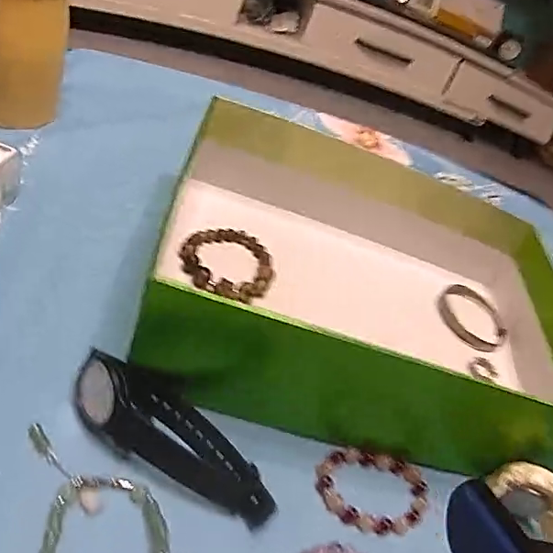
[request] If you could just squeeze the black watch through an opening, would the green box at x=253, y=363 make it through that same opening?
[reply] No.
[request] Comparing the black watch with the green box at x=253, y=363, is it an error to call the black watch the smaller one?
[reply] No.
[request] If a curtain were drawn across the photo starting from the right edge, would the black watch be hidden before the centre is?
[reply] No.
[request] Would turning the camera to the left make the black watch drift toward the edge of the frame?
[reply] No.
